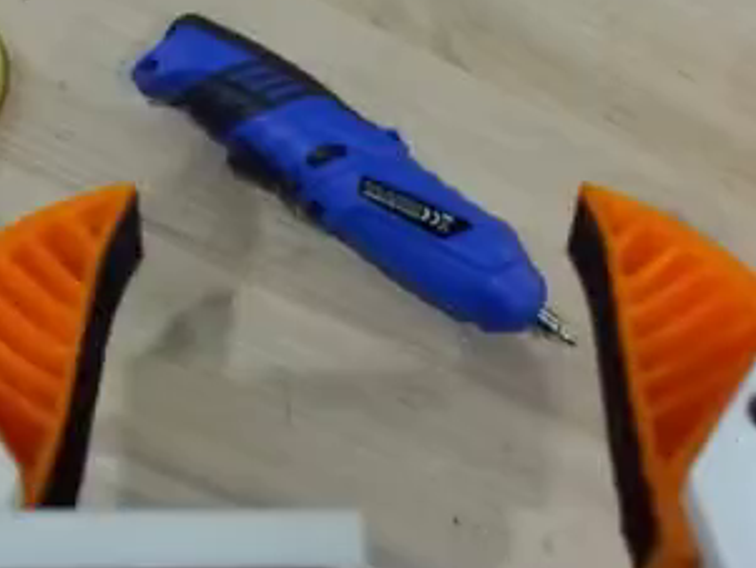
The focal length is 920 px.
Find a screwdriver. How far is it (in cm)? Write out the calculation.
Position in the image: (342, 184)
Edges: (328, 232), (397, 134)
Size in the image = √((397 − 328)² + (232 − 134)²) = 120 px
Physical size ≈ 5.3 cm
Depth = focal length × physical size / size in the image = 920 × 5.3 / 120 = 40.6 cm
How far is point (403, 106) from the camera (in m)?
0.443
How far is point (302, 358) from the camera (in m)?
0.410
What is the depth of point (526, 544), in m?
0.410
